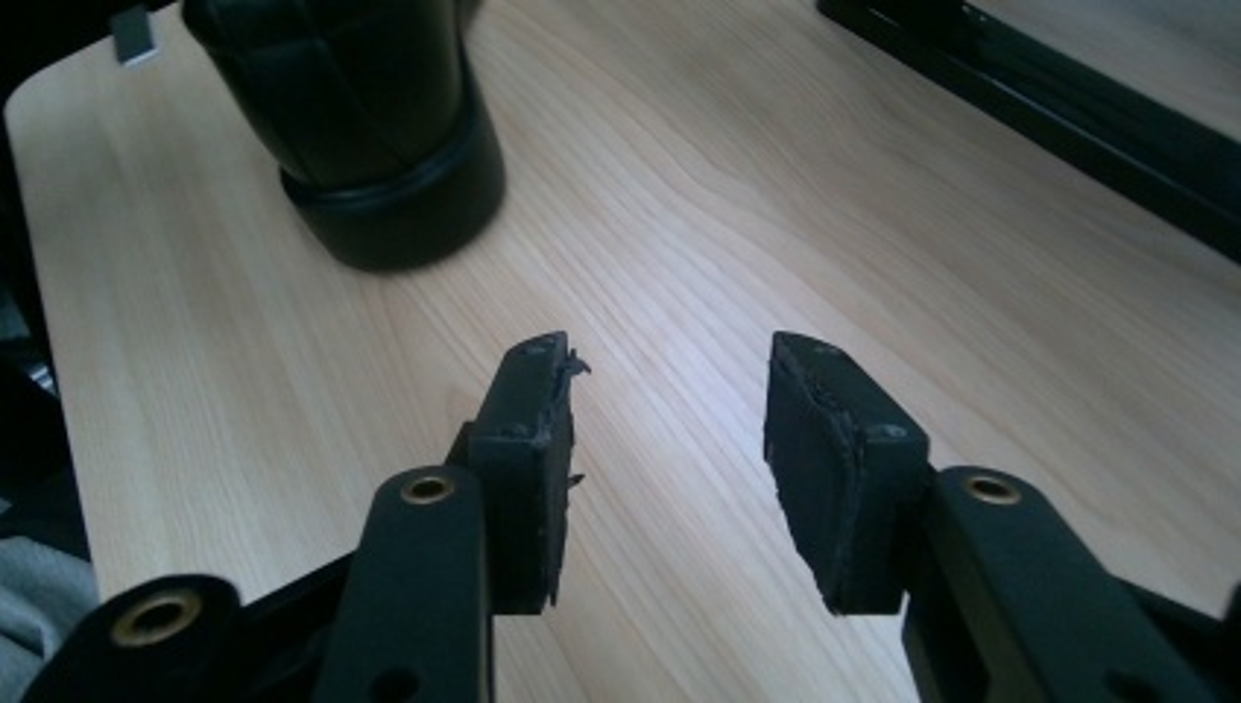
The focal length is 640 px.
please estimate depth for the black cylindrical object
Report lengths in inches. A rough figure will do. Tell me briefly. I'd estimate 8 in.
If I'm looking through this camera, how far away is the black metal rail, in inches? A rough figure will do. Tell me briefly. Looks like 8 in.
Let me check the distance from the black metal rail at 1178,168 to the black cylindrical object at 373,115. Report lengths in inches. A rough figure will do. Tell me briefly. I get 10 in.
